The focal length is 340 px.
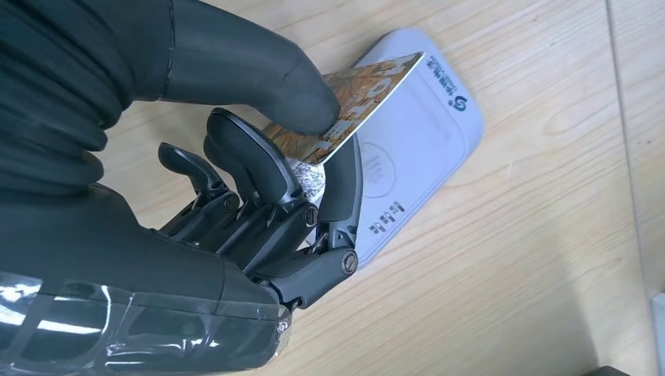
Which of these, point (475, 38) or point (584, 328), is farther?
point (584, 328)

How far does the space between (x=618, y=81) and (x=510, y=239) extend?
0.508 feet

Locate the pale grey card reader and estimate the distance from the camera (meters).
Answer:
(419, 150), 0.196 meters

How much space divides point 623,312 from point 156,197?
0.420m

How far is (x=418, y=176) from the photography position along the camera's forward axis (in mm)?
199

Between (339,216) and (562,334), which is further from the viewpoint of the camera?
(562,334)

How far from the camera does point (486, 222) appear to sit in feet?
0.841

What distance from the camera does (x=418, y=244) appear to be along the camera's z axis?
0.242 m

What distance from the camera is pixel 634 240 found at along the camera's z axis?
31.0cm

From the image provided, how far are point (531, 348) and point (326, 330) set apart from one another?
0.642 feet

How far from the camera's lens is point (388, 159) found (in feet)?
0.629

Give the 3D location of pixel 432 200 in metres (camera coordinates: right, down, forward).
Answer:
(0.071, 0.006, 0.239)

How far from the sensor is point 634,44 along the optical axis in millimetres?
266

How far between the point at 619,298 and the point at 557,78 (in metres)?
0.224

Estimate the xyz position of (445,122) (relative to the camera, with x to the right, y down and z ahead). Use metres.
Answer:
(0.066, -0.041, 0.197)

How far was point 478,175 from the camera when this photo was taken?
0.247 meters

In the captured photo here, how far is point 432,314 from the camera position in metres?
0.257

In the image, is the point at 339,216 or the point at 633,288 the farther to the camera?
the point at 633,288

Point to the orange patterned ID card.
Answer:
(356, 103)
